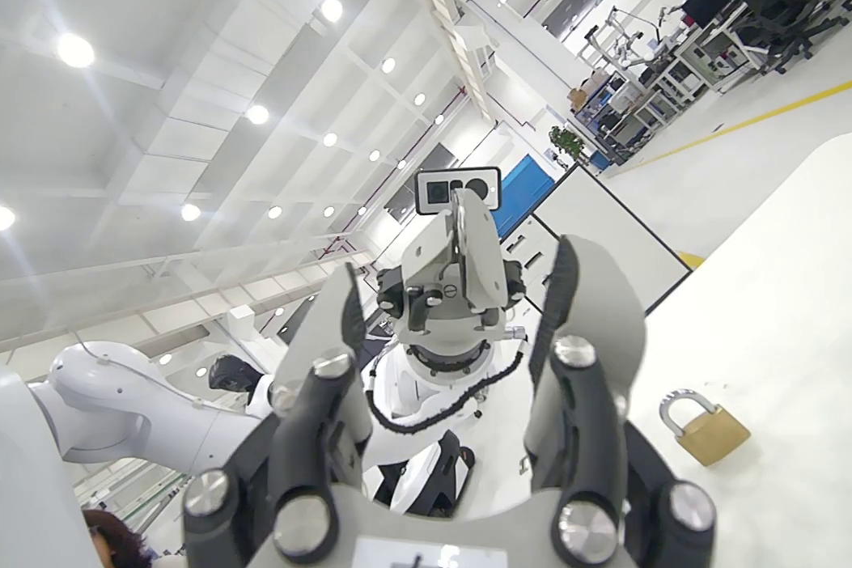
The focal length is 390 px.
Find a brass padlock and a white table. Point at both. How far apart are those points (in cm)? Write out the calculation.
Brass padlock: pixel (702, 428), depth ≈ 28.7 cm
White table: pixel (821, 309), depth ≈ 30.5 cm
Difference in the image plane ≈ 14.4 cm
Depth difference = 30.5 − 28.7 = 1.8 cm
Total distance = √(difference in the image plane² + depth difference²) = √(14.4² + 1.8²) = 14.5 cm
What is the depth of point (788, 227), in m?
0.421
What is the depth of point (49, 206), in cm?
290.6
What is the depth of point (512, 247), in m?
2.090
